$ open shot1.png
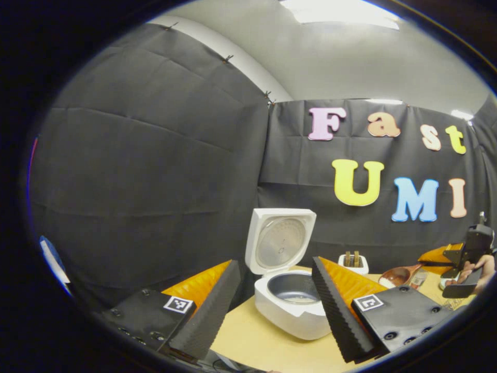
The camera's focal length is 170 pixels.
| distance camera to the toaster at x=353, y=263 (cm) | 54 |
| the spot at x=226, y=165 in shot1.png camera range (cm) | 95 |
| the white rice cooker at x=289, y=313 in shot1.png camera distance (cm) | 28 |
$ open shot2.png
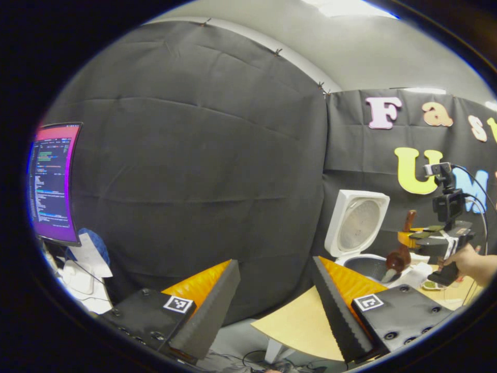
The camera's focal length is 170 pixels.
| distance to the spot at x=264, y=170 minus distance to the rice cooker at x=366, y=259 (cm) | 38 |
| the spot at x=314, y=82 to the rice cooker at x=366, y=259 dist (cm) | 149 |
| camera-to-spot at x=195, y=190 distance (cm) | 59 |
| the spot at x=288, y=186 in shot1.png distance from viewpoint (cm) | 108 |
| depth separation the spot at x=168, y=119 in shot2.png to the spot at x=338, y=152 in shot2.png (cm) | 56 |
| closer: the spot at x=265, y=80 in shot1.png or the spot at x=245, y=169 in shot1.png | spot at x=245, y=169 in shot1.png |
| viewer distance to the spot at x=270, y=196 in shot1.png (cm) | 112 |
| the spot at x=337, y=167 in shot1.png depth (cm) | 92 |
